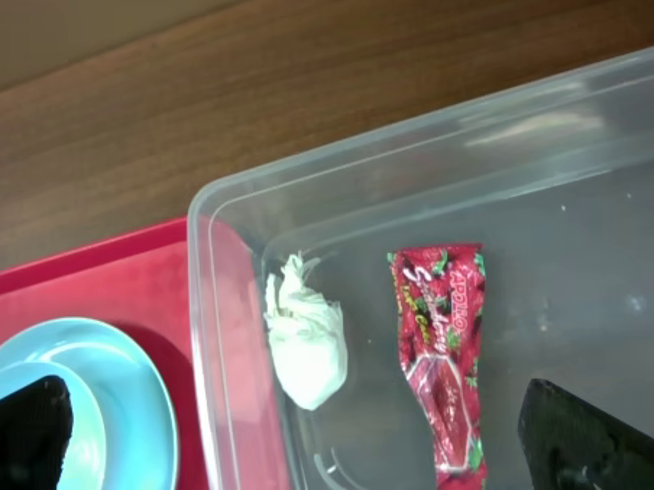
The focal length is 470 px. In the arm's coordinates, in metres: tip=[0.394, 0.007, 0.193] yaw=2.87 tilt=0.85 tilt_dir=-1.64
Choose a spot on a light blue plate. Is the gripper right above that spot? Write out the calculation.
Light blue plate: at (120, 456)
Where the gripper would land: (373, 416)
Error right in the picture: about -0.160 m
Error up in the picture: about -0.025 m
Picture right, in the arm's axes = (cos(yaw), sin(yaw)) = (cos(2.87), sin(2.87)) = (-0.963, 0.268)
Picture up, in the arm's axes = (-sin(yaw), cos(yaw)) = (-0.268, -0.963)
Move = error right * picture right + error up * picture up = -0.160 * (-0.963, 0.268) + (-0.025) * (-0.268, -0.963) = (0.161, -0.019) m
New position = tip + move = (0.394, 0.007) + (0.161, -0.019) = (0.555, -0.012) m
Length of the move = sqrt(0.161^2 + (-0.019)^2) = 0.162 m
Lined up (within 0.02 m)? 0.162 >= 0.02, so no
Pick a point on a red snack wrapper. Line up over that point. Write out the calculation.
Red snack wrapper: at (439, 272)
Where the gripper would land: (373, 416)
Error right in the picture: about 0.044 m
Error up in the picture: about 0.077 m
Picture right, in the arm's axes = (cos(yaw), sin(yaw)) = (cos(2.87), sin(2.87)) = (-0.963, 0.268)
Picture up, in the arm's axes = (-sin(yaw), cos(yaw)) = (-0.268, -0.963)
Move = error right * picture right + error up * picture up = 0.044 * (-0.963, 0.268) + 0.077 * (-0.268, -0.963) = (-0.063, -0.062) m
New position = tip + move = (0.394, 0.007) + (-0.063, -0.062) = (0.331, -0.055) m
Length of the move = sqrt((-0.063)^2 + (-0.062)^2) = 0.088 m
Lined up already (within 0.02 m)? 0.088 >= 0.02, so no
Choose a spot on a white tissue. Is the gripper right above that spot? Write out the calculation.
White tissue: at (301, 315)
Where the gripper would land: (373, 416)
Error right in the picture: about -0.036 m
Error up in the picture: about 0.054 m
Picture right, in the arm's axes = (cos(yaw), sin(yaw)) = (cos(2.87), sin(2.87)) = (-0.963, 0.268)
Picture up, in the arm's axes = (-sin(yaw), cos(yaw)) = (-0.268, -0.963)
Move = error right * picture right + error up * picture up = -0.036 * (-0.963, 0.268) + 0.054 * (-0.268, -0.963) = (0.020, -0.062) m
New position = tip + move = (0.394, 0.007) + (0.020, -0.062) = (0.414, -0.055) m
Length of the move = sqrt(0.020^2 + (-0.062)^2) = 0.065 m
Lined up (within 0.02 m)? 0.065 >= 0.02, so no
